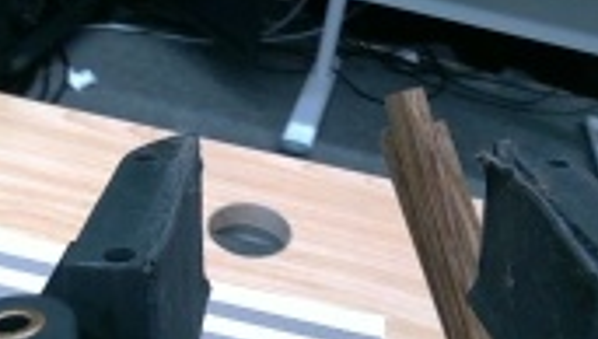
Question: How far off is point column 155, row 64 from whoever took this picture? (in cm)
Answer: Estimated at 190 centimetres.

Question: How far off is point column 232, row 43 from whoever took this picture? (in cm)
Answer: Estimated at 179 centimetres.

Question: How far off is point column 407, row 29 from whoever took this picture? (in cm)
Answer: Estimated at 221 centimetres.

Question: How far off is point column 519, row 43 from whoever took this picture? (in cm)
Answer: Estimated at 214 centimetres.

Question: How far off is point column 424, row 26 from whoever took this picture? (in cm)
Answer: Estimated at 219 centimetres.

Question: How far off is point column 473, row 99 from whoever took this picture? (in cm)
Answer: Estimated at 204 centimetres.

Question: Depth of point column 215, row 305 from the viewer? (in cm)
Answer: Point column 215, row 305 sits about 40 centimetres away.

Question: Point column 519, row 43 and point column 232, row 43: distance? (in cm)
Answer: The distance is about 85 centimetres.

